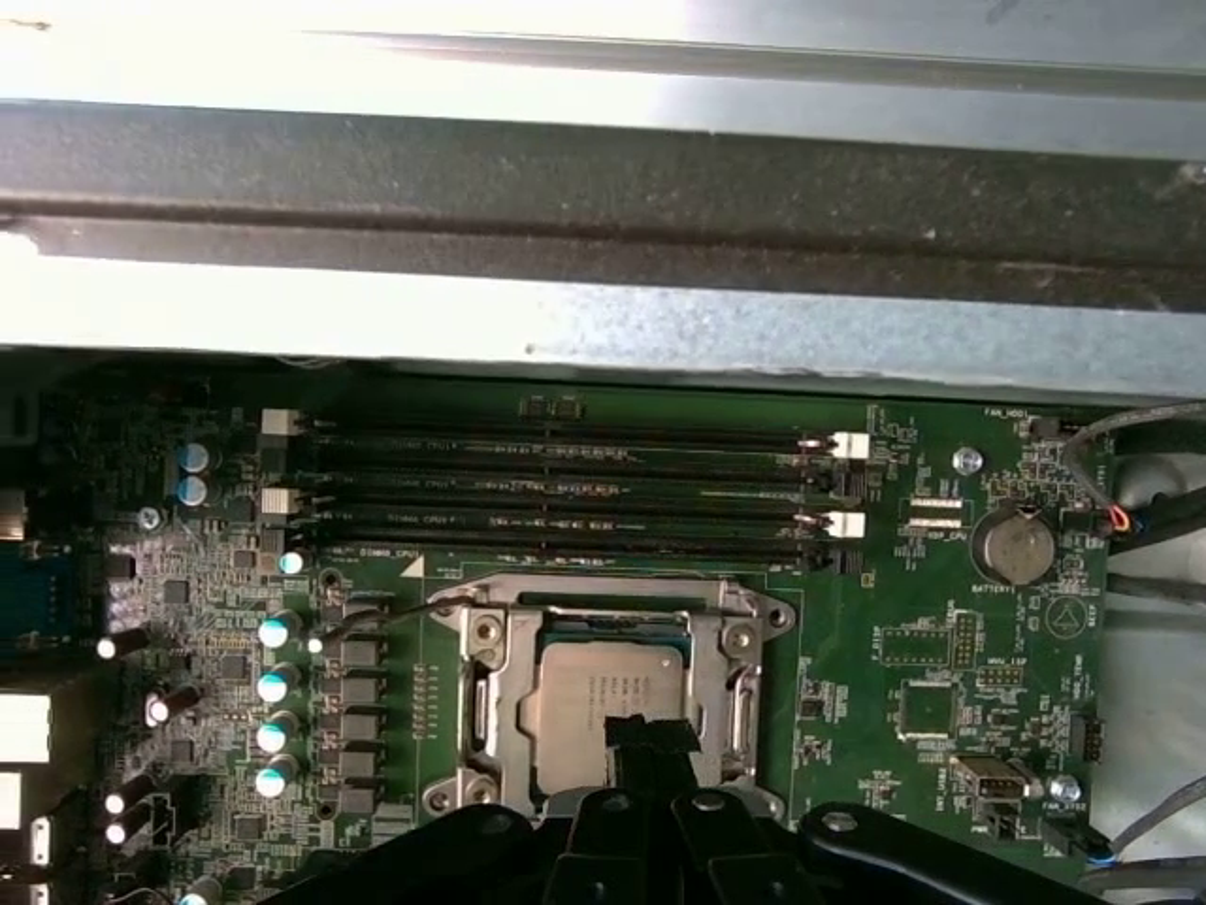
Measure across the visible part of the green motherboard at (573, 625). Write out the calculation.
True size ≈ 26.9 cm
Endpoints: (158, 635), (1100, 613)
Size in pixels = √((1100 - 158)² + (635 - 613)²) = 942 px
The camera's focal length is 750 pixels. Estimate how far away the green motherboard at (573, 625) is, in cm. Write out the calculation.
Depth = focal length · true size / size in pixels = 750 · 26.9 / 942 = 21.4 cm
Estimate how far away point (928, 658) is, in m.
0.213
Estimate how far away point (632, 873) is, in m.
0.092
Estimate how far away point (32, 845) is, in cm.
19.2
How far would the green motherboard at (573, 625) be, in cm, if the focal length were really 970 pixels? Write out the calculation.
Depth = focal length · true size / size in pixels = 970 · 26.9 / 942 = 27.7 cm
